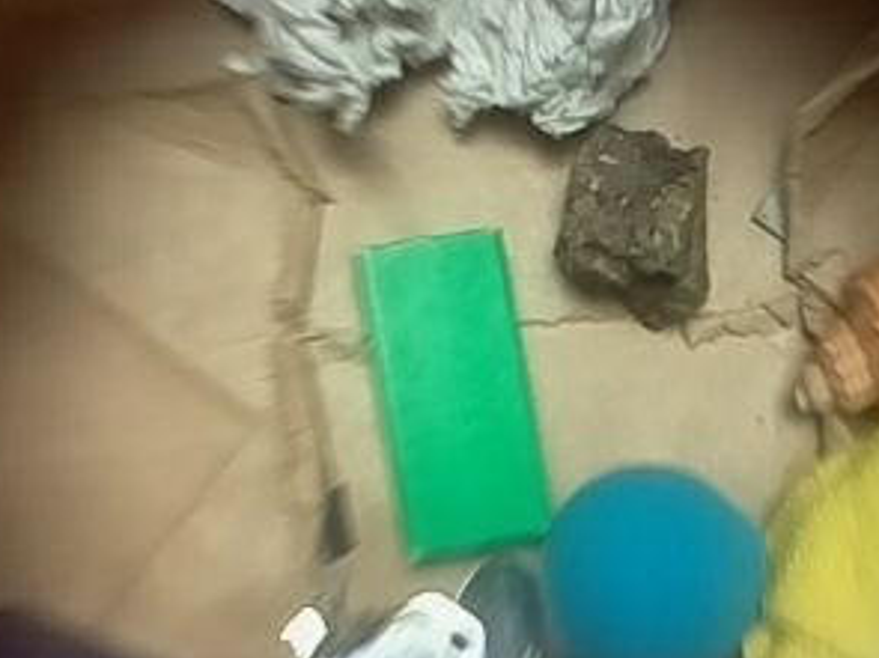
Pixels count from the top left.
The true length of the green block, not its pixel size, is 2.5 inches.
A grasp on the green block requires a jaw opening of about 1.2 inches.
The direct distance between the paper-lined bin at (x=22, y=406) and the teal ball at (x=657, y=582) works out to 5.3 inches.
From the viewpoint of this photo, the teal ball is 7.0 inches away.
